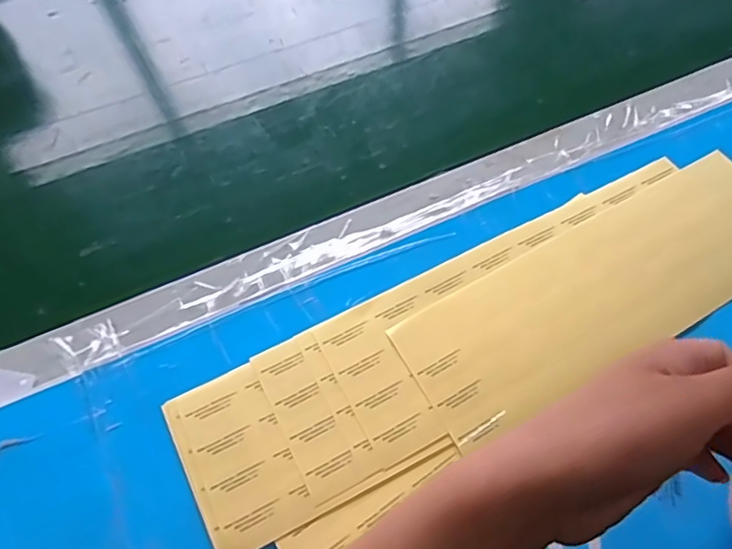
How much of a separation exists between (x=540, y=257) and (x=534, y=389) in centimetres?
9.3

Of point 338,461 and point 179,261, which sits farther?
point 179,261

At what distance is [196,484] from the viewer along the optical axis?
339 mm

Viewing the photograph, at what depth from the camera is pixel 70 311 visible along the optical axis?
1.369ft

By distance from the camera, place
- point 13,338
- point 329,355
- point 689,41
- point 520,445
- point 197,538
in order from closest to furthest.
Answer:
point 520,445
point 197,538
point 329,355
point 13,338
point 689,41

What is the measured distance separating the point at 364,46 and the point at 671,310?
1.115 feet

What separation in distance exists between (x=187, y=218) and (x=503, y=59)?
0.962 ft

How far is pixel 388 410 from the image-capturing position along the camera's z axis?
0.35 metres

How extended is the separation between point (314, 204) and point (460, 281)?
129 mm

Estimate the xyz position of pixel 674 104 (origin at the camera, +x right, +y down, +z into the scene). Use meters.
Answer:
(0.261, -0.143, 0.465)

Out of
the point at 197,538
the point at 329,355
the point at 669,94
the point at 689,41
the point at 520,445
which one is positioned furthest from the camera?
the point at 689,41

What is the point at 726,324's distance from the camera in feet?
1.21

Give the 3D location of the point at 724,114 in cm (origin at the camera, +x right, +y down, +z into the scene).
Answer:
(29.1, -13.0, 44.3)

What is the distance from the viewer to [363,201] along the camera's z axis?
0.44 m

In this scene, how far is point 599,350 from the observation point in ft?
1.18

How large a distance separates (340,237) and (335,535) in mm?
196

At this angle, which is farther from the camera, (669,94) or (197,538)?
(669,94)

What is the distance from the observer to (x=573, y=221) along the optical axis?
40.2 cm

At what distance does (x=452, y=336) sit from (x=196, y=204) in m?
0.22

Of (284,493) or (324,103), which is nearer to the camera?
(284,493)

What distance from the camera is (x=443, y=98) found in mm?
480

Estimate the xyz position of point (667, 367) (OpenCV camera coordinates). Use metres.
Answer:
(0.117, 0.036, 0.214)

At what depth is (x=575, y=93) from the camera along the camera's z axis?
49.0 cm
